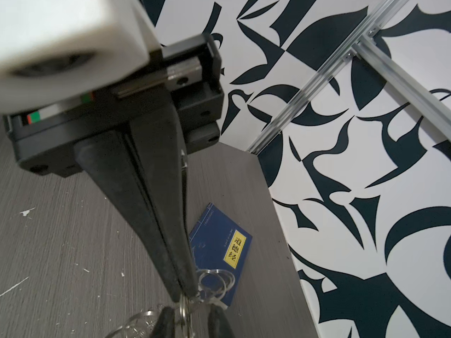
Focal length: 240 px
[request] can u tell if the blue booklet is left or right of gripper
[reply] Right
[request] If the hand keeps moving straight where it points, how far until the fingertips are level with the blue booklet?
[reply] Around 34.9 cm
